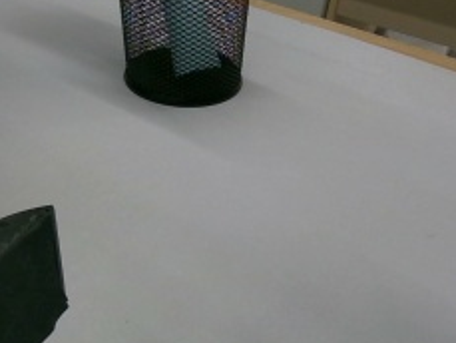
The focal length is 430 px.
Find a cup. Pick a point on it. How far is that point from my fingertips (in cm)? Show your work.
Where the fingertips would meet: pixel (262, 226), depth ≈ 11.2 cm
Cup: pixel (186, 22), depth ≈ 25.0 cm
Ahead = object depth - fingertip depth = 25.0 - 11.2 = 13.8 cm
Right of the fingertips ≈ -3.3 cm
Down from the fingertips ≈ -10.7 cm
Straight-line distance = sqrt(ahead^2 + right^2 + down^2) = sqrt(13.8^2 + (-3.3)^2 + (-10.7)^2) = 17.8 cm
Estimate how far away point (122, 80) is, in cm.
30.3
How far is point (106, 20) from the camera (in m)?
0.388
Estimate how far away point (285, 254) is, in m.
0.192
